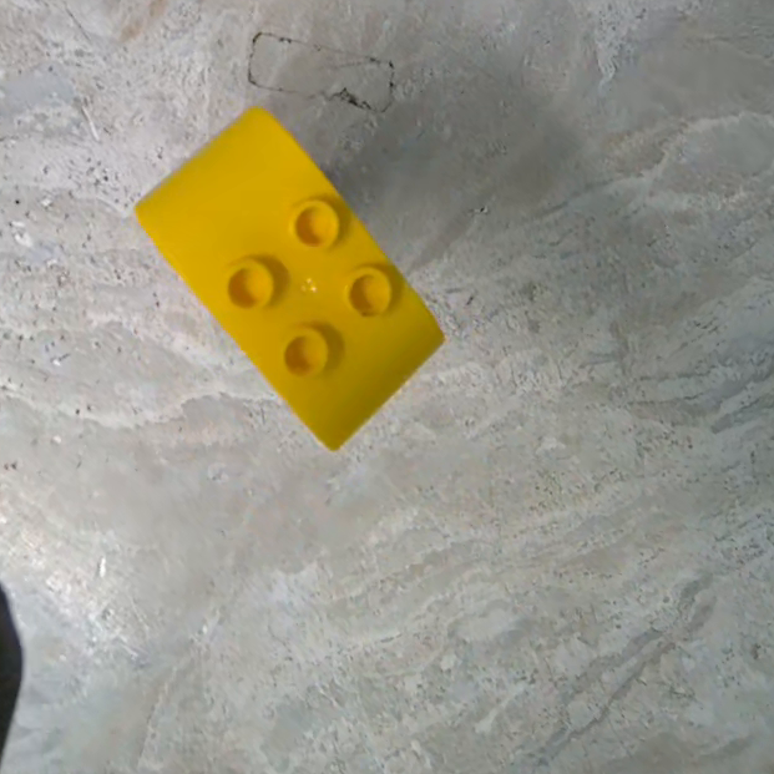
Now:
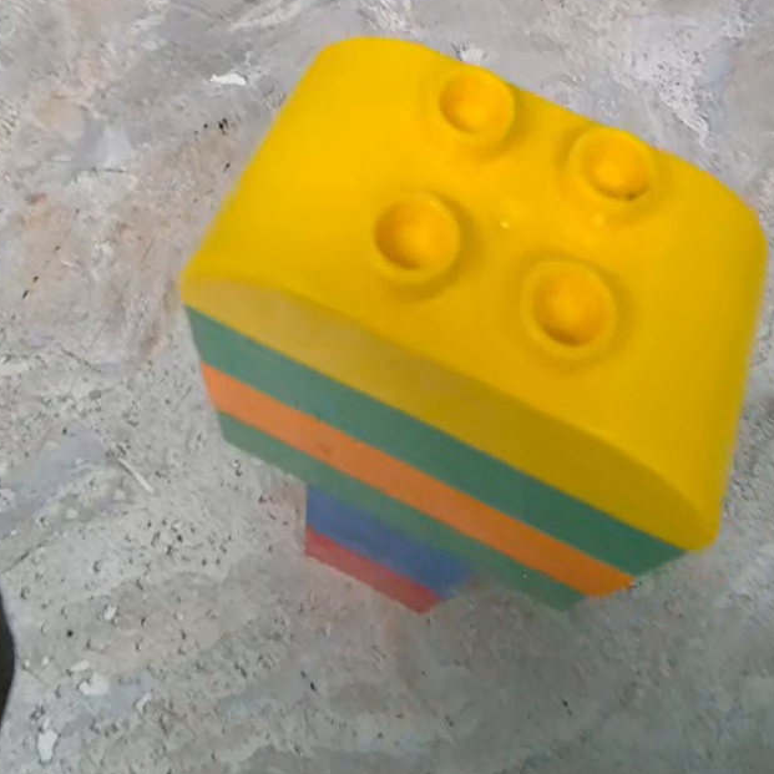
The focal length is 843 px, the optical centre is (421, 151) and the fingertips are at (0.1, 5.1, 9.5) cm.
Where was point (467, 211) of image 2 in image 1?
[286, 279]
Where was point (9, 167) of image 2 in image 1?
out of view
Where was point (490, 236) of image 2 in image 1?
[290, 295]
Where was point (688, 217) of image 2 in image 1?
[397, 324]
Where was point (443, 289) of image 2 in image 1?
[245, 318]
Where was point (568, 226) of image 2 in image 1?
[333, 305]
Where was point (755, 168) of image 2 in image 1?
[626, 125]
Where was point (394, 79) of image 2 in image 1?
[287, 180]
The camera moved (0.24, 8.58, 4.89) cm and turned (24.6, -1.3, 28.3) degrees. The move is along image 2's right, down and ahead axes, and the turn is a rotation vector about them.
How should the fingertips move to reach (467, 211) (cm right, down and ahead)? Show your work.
Match in image 1: (286, 279)
Lens distortion: small
With the camera's turn undone = (286, 279) rotated by (-24.6, 1.3, -28.3) degrees = (473, 744)
Parallax in y = 744 - 211 = 533 px
Pixels from centre = 744 - 151 = 593 px
Depth = (focal length × move down - pixels from centre × move ahead) / parallax = (843 × 8.58 - 593 × 4.89) / 533 = (7232.94 - 2899.77) / 533 = 4333.17 / 533 = 8.1 cm
Right of the camera = (x - centre x) × depth / focal length = (467 - 421) × 8.1 / 843 = 0.4 cm
Down from the camera = (y - centre y) × depth / focal length = (211 - 151) × 8.1 / 843 = 0.6 cm
From the fingertips = (right, down, depth) - fingertips = (0.4, 0.6, 8.1) - (0.1, 5.1, 9.5) = (0.3, -4.5, -1.4) cm
Between the fingers? no
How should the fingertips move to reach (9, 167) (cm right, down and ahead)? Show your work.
Match in image 1: out of view, so can't triangulate
Estimated depth ≈ 24.8 cm
Right of the camera = (x - centre x) × depth / focal length = (9 - 421) × 24.8 / 843 = -12.1 cm
Down from the camera = (y - centre y) × depth / focal length = (167 - 151) × 24.8 / 843 = 0.5 cm
From the fingertips = (right, down, depth) - fingertips = (-12.1, 0.5, 24.8) - (0.1, 5.1, 9.5) = (-12.2, -4.6, 15.3) cm
Between the fingers? no
